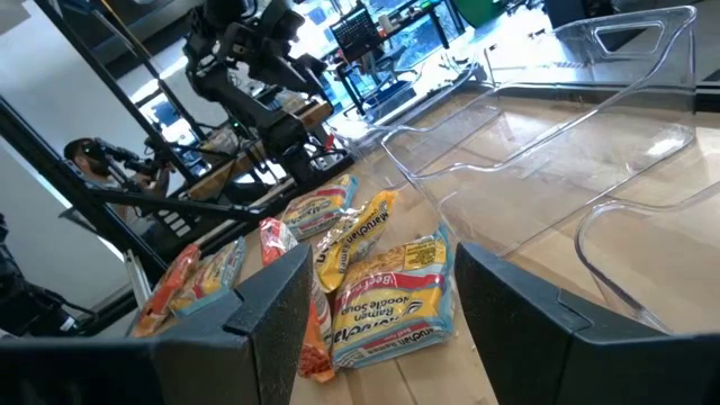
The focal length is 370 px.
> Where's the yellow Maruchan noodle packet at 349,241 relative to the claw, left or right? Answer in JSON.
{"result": "left"}
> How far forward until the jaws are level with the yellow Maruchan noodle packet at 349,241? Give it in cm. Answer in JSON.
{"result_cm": 23.9}
